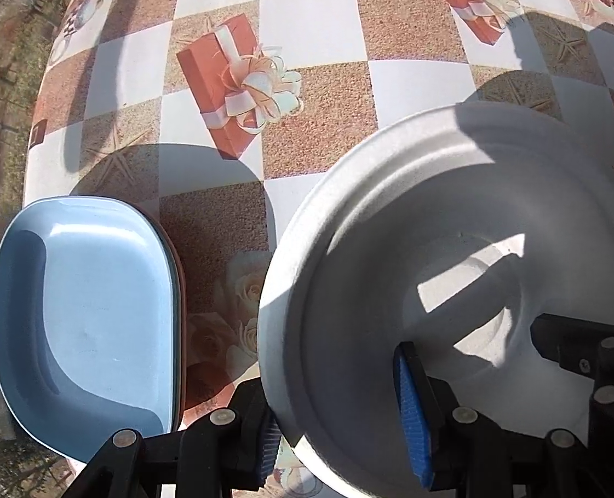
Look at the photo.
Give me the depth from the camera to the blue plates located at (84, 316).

Approximately 5.9 inches.

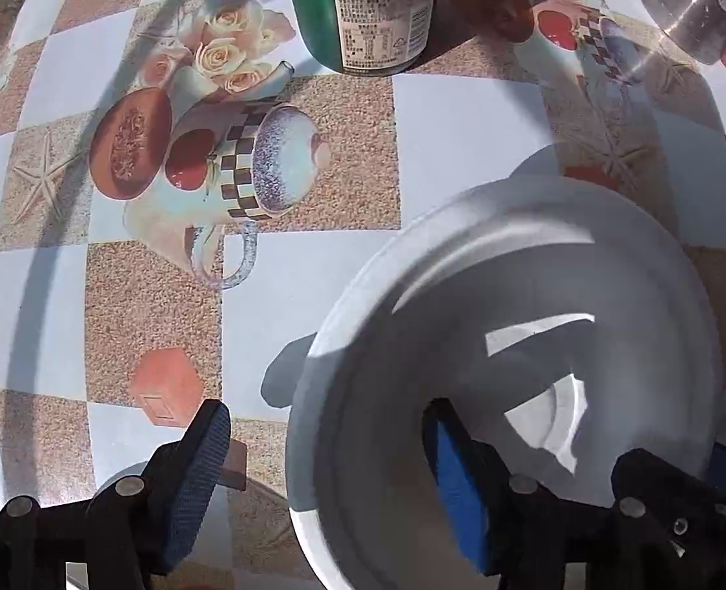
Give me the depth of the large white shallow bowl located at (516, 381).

Approximately 4.9 inches.

